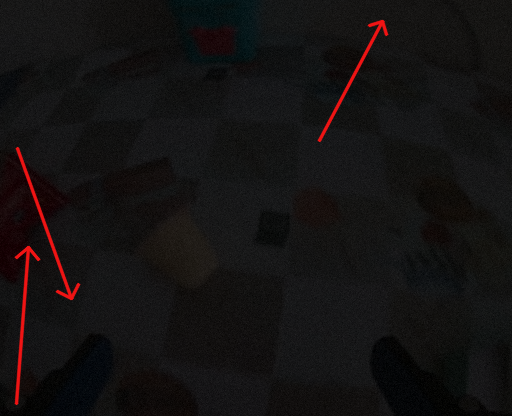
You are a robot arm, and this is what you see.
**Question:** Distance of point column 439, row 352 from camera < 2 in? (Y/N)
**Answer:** N

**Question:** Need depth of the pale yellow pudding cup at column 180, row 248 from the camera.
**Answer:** 6.3 in

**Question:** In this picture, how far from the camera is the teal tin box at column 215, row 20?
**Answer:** 9.3 in

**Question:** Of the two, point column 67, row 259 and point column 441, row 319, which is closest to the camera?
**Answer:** point column 441, row 319

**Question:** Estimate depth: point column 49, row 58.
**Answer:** 13.3 in

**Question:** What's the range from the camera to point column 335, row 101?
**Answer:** 9.9 in

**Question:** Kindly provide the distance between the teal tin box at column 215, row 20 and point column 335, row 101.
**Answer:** 5.0 in

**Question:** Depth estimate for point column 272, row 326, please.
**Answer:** 6.6 in

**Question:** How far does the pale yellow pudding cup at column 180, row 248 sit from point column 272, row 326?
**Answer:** 2.7 in

